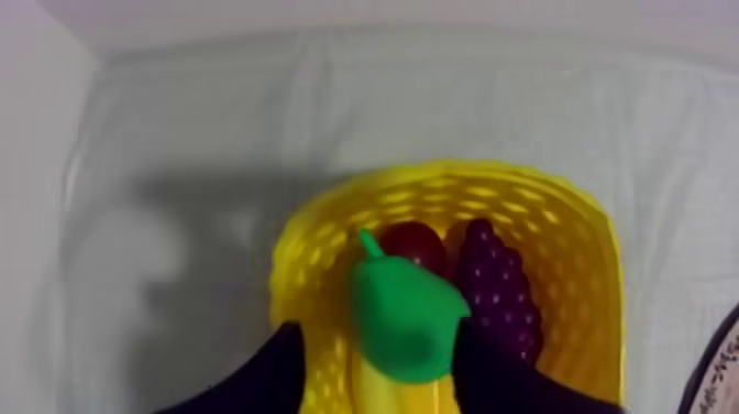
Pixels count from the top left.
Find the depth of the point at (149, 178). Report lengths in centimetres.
The point at (149, 178) sits about 35.5 cm away.
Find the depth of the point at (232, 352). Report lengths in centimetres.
The point at (232, 352) sits about 32.5 cm away.
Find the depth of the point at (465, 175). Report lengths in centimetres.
The point at (465, 175) sits about 23.2 cm away.
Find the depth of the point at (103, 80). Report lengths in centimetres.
The point at (103, 80) sits about 37.6 cm away.
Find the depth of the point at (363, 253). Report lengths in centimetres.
The point at (363, 253) sits about 27.7 cm away.
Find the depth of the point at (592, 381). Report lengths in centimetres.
The point at (592, 381) sits about 21.4 cm away.
